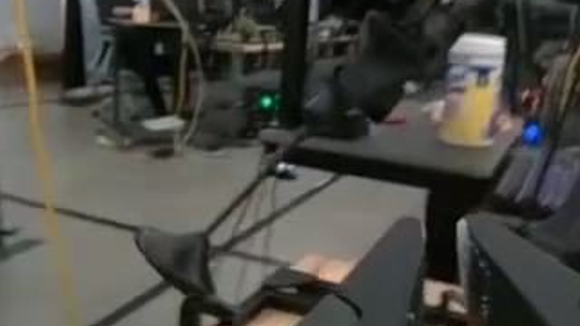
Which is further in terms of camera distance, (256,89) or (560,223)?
(256,89)

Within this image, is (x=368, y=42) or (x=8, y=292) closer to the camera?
(x=368, y=42)

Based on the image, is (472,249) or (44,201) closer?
(472,249)

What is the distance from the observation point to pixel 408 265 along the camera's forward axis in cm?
8.2

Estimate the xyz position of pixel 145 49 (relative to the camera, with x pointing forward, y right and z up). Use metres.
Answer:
(5.019, -1.161, 0.939)

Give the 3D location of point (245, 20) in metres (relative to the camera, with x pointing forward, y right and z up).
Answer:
(5.223, -0.374, 1.254)

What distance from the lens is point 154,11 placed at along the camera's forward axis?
4939 millimetres

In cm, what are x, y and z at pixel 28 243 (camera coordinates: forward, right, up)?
(308.7, -125.1, -38.6)

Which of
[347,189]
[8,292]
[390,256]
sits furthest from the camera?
[347,189]

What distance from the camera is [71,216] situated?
137.21 inches

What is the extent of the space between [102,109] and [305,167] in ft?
14.96

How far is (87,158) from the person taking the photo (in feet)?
15.01

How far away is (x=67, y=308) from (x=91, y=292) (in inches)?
6.16

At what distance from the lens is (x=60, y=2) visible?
212.65 inches

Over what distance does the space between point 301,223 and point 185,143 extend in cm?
190.1

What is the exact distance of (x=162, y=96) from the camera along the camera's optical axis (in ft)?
16.92

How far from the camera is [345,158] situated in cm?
111.3

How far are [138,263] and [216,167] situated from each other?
1605 millimetres

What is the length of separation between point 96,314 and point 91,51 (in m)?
3.25

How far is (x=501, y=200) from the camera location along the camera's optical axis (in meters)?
1.00

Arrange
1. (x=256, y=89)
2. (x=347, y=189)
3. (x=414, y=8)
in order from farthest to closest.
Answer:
(x=256, y=89) → (x=347, y=189) → (x=414, y=8)

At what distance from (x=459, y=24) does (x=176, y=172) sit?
398.5 cm

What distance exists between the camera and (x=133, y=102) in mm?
5107
